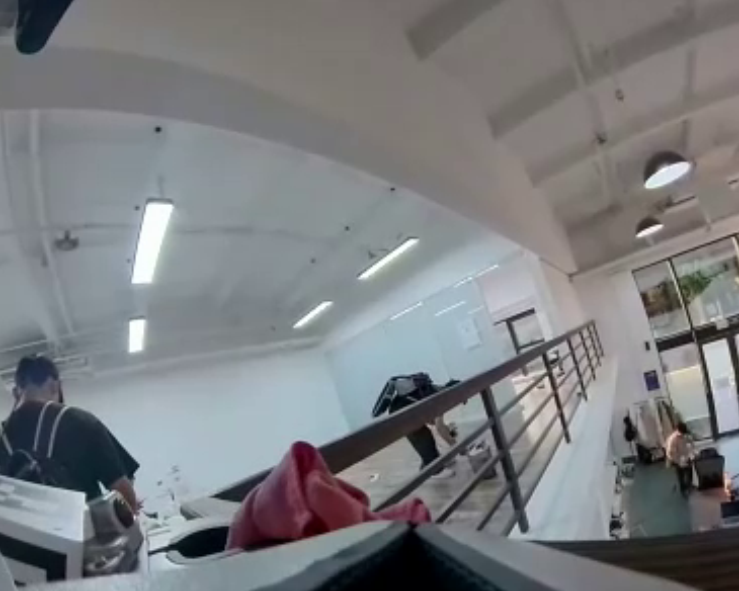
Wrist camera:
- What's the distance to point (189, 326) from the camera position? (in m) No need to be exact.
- It's 5.48 meters away.
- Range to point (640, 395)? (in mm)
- Roughly 4796 millimeters from the viewpoint.
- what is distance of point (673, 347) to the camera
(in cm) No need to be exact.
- 460 centimeters.
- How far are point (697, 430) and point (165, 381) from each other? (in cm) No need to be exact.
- About 1093 centimeters.
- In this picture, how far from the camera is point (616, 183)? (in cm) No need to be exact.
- It's 467 centimeters away.
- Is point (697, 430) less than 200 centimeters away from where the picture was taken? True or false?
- False
